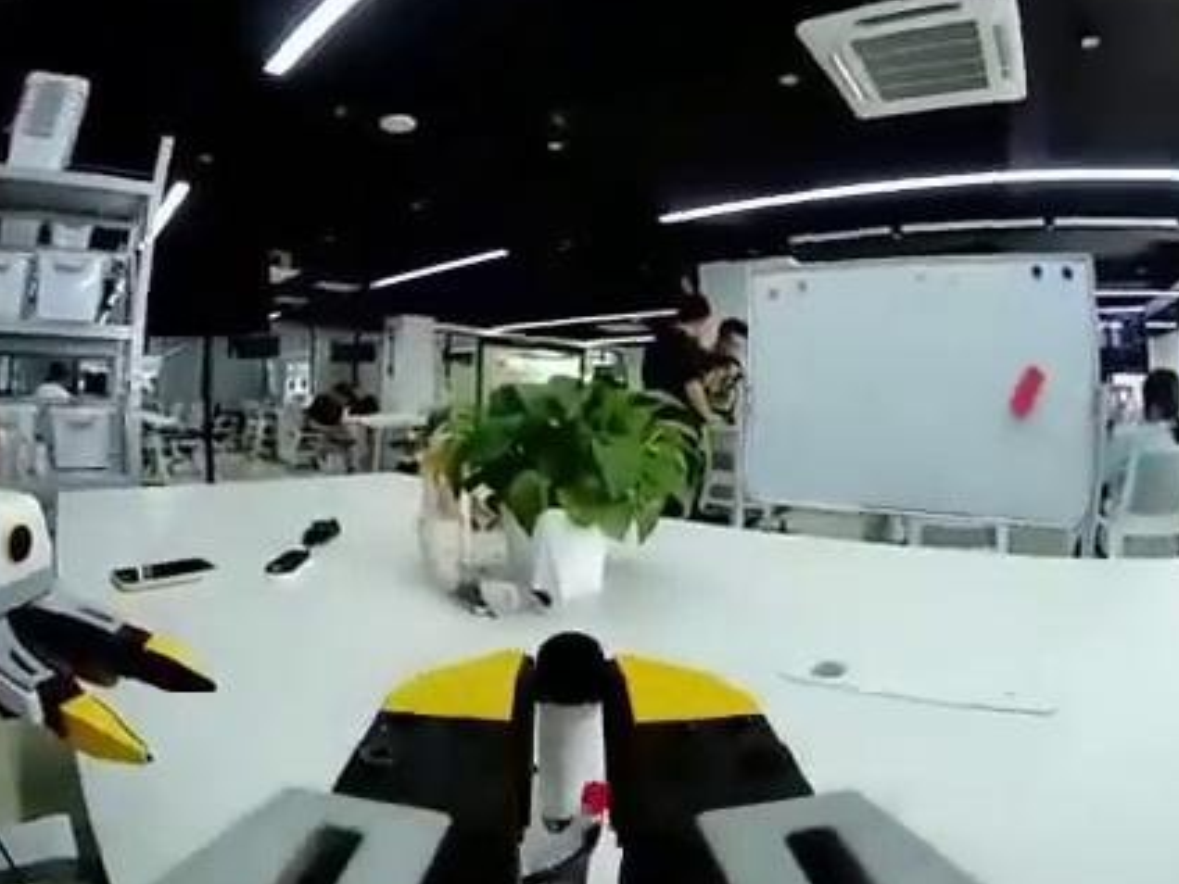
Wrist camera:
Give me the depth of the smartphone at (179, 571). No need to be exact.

29 in.

